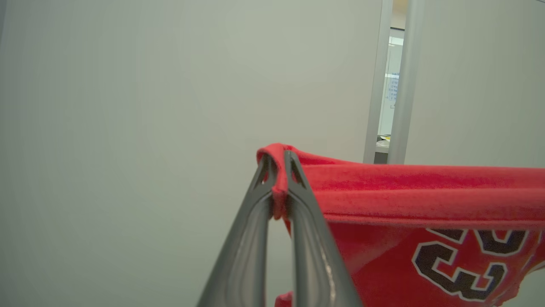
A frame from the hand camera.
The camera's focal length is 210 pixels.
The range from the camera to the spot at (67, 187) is 50 centimeters.
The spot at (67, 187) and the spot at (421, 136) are 91 centimeters apart.
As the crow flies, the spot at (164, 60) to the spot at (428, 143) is 67 centimeters.
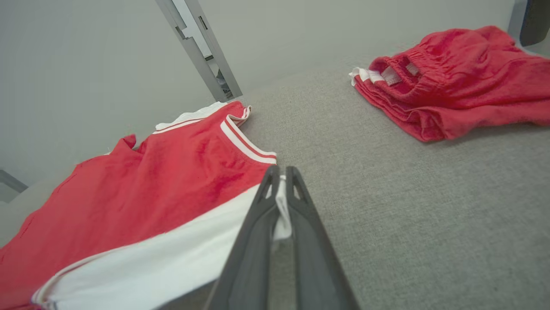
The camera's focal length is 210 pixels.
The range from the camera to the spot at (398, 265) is 13 centimeters.
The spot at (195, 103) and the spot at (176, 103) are 6 centimeters apart.
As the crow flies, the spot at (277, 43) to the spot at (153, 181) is 54 centimeters.
